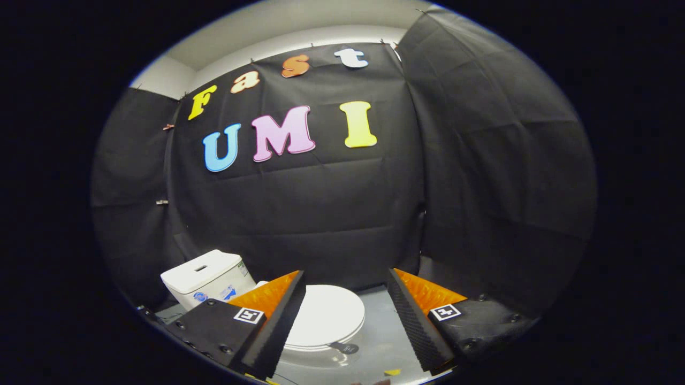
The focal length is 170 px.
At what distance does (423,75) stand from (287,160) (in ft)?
3.199

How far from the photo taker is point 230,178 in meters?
0.899

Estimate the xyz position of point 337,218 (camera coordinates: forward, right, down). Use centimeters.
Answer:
(95.6, -5.6, 14.7)

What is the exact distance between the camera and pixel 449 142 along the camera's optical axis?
2.218ft

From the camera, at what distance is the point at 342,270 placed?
102.0cm

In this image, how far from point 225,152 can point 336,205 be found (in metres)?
0.835

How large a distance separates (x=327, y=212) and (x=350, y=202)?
14.3 centimetres

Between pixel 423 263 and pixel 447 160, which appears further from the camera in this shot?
pixel 423 263

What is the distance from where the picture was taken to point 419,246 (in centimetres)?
103.1

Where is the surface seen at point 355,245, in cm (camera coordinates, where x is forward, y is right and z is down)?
(99.1, 4.5, 34.4)

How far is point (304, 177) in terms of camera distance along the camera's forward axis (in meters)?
0.913

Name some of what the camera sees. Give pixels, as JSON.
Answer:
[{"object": "yellow scrap", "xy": [392, 372]}, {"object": "grey floor", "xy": [382, 331]}, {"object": "white tank", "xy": [206, 275]}]

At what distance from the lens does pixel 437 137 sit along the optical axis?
74.6 cm

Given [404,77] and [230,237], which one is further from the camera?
[230,237]

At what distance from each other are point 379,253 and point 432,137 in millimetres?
835

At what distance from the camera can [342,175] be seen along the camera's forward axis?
91.6 centimetres

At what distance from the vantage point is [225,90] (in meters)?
0.818

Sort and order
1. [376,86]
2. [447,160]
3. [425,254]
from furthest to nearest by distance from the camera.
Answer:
[425,254] > [376,86] > [447,160]
